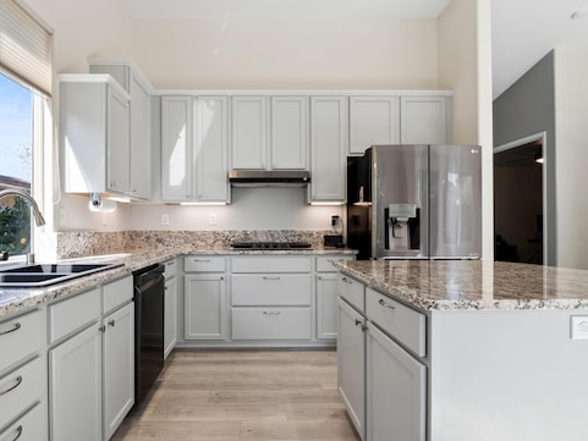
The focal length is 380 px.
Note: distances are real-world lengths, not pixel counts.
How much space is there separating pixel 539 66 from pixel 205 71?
4248mm

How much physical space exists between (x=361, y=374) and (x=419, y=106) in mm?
2916

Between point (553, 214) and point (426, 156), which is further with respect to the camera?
point (553, 214)

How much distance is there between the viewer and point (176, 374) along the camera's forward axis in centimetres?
283

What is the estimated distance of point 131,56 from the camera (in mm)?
3885

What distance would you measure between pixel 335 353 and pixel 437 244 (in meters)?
1.27

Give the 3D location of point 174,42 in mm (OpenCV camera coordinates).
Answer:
(-1293, -1913, 4002)

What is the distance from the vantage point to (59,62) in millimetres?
2458

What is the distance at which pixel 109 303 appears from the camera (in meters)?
1.82

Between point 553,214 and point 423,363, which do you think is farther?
point 553,214

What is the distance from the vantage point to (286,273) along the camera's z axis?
3.48 metres

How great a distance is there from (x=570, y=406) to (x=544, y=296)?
35cm

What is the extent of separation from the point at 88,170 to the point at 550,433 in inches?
106

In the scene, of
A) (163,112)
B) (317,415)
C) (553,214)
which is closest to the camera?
(317,415)

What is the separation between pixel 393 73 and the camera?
4.26m

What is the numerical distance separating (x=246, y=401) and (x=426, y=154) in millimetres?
2332

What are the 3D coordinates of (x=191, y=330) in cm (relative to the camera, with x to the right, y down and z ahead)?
(-94, 100, 338)

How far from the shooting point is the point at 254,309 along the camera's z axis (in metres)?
3.45

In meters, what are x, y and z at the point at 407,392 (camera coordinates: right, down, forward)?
(0.38, 0.58, 1.33)

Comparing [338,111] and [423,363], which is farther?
[338,111]

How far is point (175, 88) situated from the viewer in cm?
400

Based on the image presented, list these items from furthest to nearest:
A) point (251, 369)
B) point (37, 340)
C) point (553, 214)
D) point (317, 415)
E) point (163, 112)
point (553, 214), point (163, 112), point (251, 369), point (317, 415), point (37, 340)

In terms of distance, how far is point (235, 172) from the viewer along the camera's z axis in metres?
3.54
